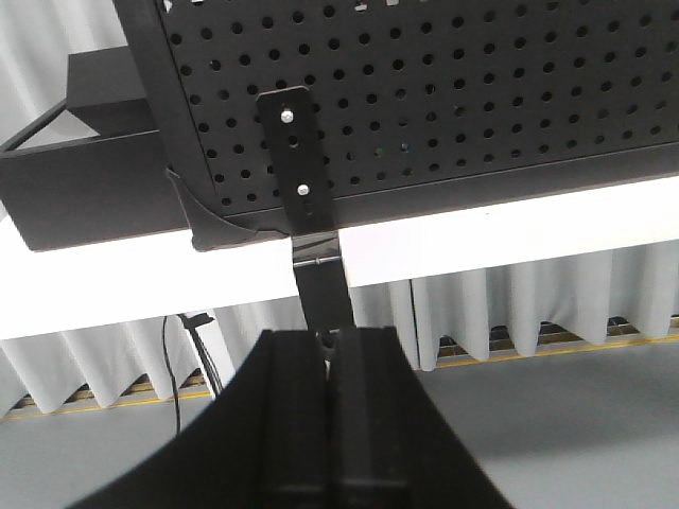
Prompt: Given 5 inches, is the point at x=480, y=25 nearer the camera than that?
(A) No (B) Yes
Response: A

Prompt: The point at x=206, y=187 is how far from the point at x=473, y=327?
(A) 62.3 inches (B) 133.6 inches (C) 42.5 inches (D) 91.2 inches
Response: C

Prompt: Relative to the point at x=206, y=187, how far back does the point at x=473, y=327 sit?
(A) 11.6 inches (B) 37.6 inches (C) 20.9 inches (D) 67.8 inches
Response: B

